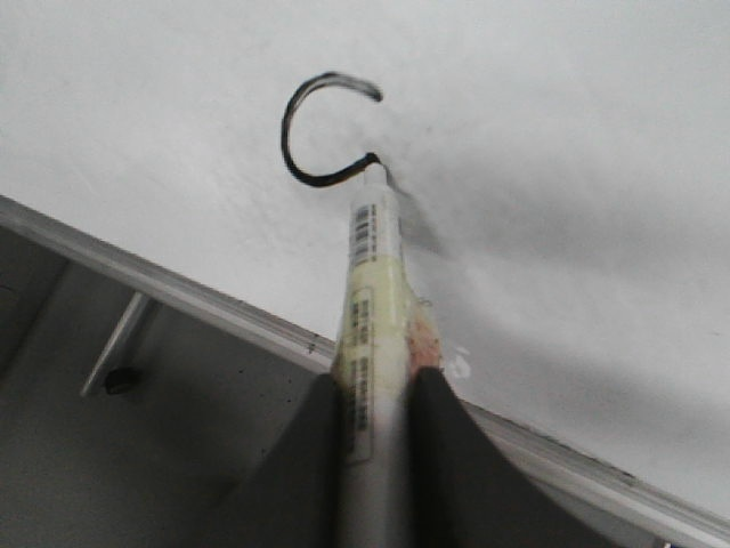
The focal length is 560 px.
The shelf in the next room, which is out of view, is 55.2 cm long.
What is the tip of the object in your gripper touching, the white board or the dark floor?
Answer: Board
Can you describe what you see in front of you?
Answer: A white marker is held between my dark gripper fingers, with its tip at the end of a curved black line on a white board. The board's pale edge runs diagonally across the view, and beyond it is a dark grey area with a thin metal leg ending in a black foot.
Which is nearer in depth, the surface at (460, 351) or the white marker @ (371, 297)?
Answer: white marker @ (371, 297)
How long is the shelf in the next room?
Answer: 55.2 cm long
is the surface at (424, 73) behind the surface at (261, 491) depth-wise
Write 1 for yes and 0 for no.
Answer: 1
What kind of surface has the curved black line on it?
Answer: The line is on a smooth white surface that looks like a whiteboard.
